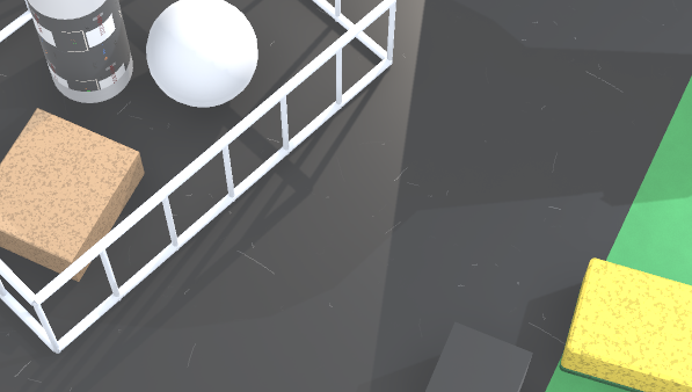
1. Say the depth of the bottle seen at (74, 7). Tell me briefly.
The range from the camera to the bottle seen at (74, 7) is 89.3cm.
2. Looking at this photo, what's the depth of the ball seen at (202, 51)? Tell me briefly.
From where the picture was taken, the ball seen at (202, 51) is about 93.3cm away.
3. What distance is there between the ball seen at (202, 51) and the bottle seen at (74, 7)? Tell me briefly.
As the crow flies, the ball seen at (202, 51) to the bottle seen at (74, 7) is 8.5cm.
